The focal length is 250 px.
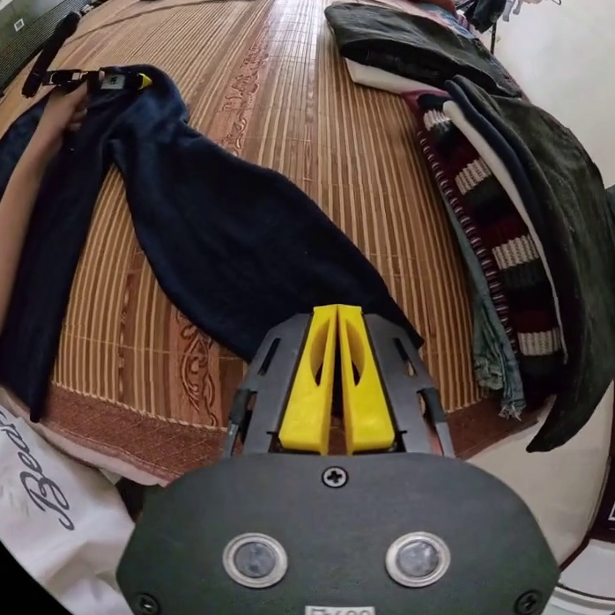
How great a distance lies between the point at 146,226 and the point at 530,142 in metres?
0.500

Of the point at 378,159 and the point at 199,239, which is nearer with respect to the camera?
the point at 199,239

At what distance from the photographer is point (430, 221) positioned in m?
0.271

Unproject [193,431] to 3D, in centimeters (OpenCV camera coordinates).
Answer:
(-10.8, 11.6, 20.6)

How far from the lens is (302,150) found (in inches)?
10.25

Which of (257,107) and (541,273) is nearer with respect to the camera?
(541,273)

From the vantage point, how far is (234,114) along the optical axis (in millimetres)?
268

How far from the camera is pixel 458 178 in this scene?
22.3 cm

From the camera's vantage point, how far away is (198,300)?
0.224m

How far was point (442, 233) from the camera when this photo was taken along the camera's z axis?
0.899ft

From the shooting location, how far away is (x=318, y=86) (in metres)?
0.290

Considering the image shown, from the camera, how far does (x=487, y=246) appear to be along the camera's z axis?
0.728 ft

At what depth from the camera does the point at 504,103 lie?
0.193 m

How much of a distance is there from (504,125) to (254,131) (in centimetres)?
29.8

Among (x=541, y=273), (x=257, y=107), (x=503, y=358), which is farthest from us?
(x=257, y=107)

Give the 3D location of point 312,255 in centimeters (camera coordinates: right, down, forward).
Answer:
(0.4, -4.9, 23.1)

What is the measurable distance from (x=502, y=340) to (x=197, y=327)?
1.056 ft

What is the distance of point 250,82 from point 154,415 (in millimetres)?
463

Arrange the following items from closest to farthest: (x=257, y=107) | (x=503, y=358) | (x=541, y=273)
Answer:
(x=541, y=273) → (x=503, y=358) → (x=257, y=107)

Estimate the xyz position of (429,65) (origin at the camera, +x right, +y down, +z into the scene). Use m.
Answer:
(0.215, -0.450, 0.280)

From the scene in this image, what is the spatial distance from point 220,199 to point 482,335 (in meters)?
0.336

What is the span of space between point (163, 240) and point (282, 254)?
13.5 cm

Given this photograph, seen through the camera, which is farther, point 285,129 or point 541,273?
point 285,129
